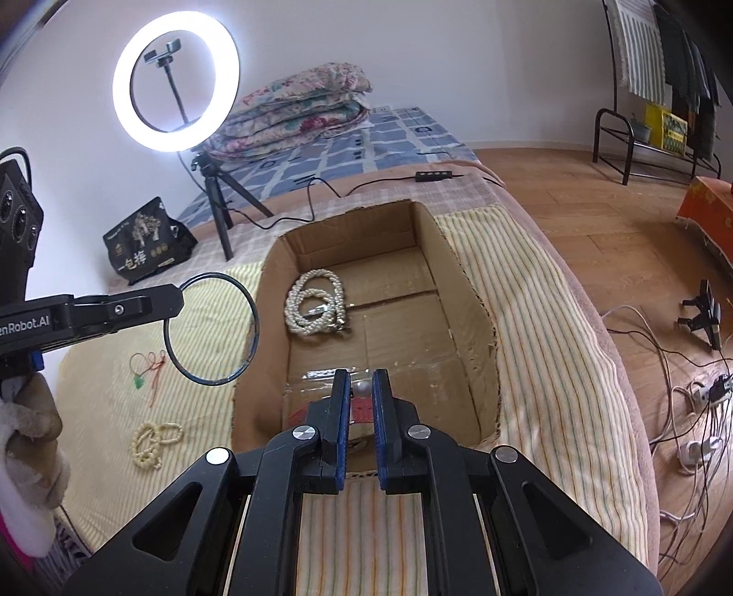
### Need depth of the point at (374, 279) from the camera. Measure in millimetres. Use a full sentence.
From the viewpoint of this photo, the point at (374, 279) is 305 mm away.

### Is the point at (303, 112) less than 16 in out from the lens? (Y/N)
N

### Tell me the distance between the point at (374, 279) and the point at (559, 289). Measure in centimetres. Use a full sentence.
The direct distance between the point at (374, 279) and the point at (559, 289) works out to 20.0 cm.

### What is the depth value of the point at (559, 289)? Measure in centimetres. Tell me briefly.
The depth of the point at (559, 289) is 23.6 cm.

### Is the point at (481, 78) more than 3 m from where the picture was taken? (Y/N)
N

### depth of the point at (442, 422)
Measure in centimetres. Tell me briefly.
The depth of the point at (442, 422) is 18.5 cm.

